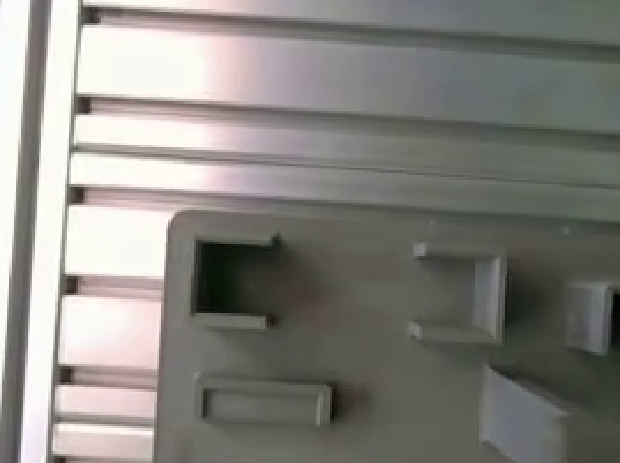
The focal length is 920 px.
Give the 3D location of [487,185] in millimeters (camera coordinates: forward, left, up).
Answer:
(407, -79, 20)

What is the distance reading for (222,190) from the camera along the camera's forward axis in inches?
16.02

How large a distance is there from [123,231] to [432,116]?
14.6cm

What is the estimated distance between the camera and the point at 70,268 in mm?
407

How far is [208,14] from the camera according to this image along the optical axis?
1.344 feet

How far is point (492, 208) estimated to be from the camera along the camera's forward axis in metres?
0.406

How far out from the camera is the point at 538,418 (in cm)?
31.0

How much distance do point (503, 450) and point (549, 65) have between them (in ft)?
0.559

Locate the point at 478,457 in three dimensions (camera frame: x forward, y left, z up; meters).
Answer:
(0.396, -0.073, -0.099)

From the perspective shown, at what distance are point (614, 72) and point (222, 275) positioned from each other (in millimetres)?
196

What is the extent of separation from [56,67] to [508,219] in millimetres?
211

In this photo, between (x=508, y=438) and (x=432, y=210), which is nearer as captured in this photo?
(x=508, y=438)

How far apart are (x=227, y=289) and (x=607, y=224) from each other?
0.171 metres

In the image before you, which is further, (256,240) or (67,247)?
(67,247)

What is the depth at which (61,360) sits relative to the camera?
1.331 feet

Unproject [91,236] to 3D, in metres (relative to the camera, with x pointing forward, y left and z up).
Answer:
(0.407, 0.097, -0.002)

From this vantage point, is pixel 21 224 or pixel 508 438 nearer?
pixel 508 438

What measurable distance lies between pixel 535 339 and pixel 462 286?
0.040 metres

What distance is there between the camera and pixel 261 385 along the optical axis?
0.384 meters

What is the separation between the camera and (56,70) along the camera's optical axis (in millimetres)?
409

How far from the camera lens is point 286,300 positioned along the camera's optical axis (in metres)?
0.398
